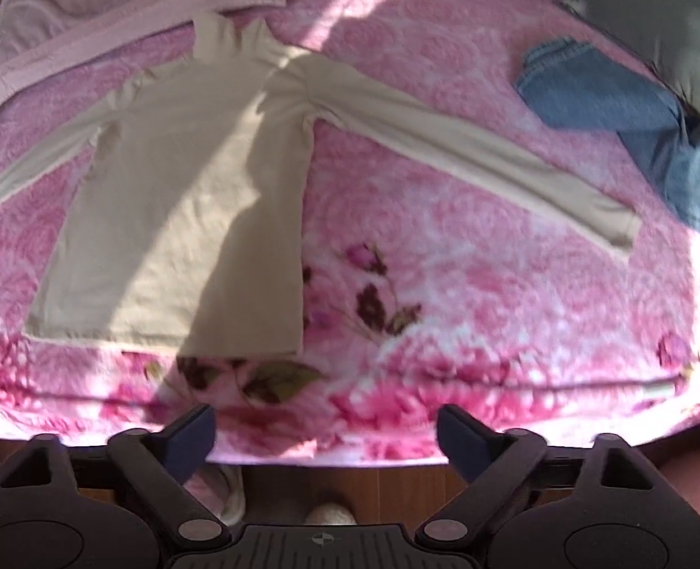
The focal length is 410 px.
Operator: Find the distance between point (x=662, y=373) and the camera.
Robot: 38.3 cm
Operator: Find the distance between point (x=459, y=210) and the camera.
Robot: 48.1 cm
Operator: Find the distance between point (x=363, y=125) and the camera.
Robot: 53.1 cm
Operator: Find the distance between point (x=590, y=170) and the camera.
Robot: 50.6 cm
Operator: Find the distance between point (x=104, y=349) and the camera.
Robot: 43.1 cm
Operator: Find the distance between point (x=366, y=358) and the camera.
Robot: 41.2 cm
